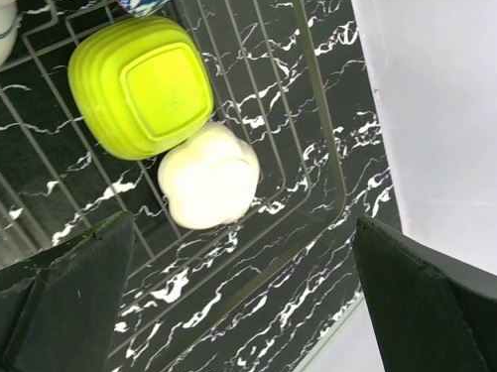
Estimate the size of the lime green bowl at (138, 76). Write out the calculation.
True size ≈ 9.4 cm
Edges: (111, 26), (171, 147)
Apparent size = sqrt((171 - 111)^2 + (147 - 26)^2) = 135 px
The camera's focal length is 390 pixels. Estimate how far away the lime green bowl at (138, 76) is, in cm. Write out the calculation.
Distance = focal length * true size / apparent size = 390 * 9.4 / 135 = 27.2 cm
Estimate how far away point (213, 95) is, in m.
0.376
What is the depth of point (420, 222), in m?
0.619
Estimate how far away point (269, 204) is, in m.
0.450
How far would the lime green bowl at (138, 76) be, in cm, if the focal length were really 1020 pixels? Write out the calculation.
Distance = focal length * true size / apparent size = 1020 * 9.4 / 135 = 71.0 cm
